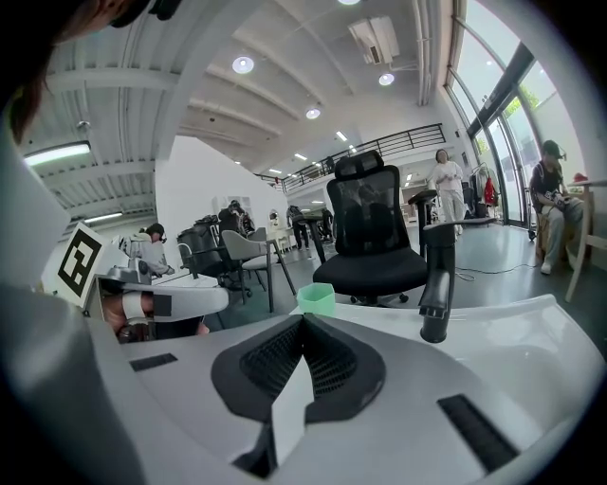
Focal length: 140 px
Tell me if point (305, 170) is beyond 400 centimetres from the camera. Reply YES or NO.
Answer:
YES
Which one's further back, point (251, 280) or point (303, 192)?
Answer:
point (303, 192)
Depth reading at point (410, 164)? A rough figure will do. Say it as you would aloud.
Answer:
three hundred ninety-seven centimetres
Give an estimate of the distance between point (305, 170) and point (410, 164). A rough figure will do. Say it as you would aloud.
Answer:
four hundred sixty-nine centimetres
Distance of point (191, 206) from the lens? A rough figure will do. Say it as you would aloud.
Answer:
two hundred twenty-seven centimetres
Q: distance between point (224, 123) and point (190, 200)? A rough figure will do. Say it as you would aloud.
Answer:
four hundred fifty-nine centimetres
